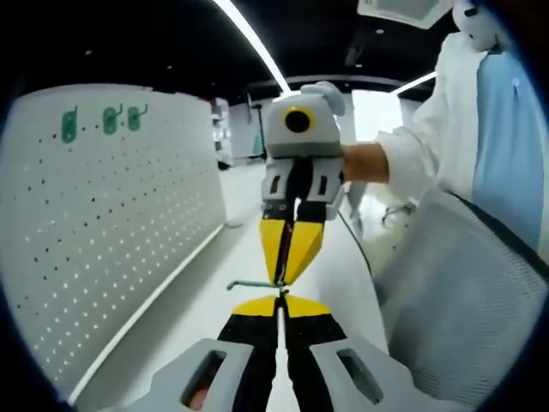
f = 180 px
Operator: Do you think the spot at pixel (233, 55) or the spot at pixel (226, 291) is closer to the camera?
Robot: spot at pixel (226, 291)
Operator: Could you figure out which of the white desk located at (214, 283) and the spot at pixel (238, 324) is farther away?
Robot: white desk located at (214, 283)
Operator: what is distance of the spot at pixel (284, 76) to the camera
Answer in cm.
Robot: 378.8
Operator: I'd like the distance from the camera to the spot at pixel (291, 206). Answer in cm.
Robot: 16.0
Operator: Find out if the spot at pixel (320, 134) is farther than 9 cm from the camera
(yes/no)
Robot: Yes.
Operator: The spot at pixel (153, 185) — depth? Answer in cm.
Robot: 27.6
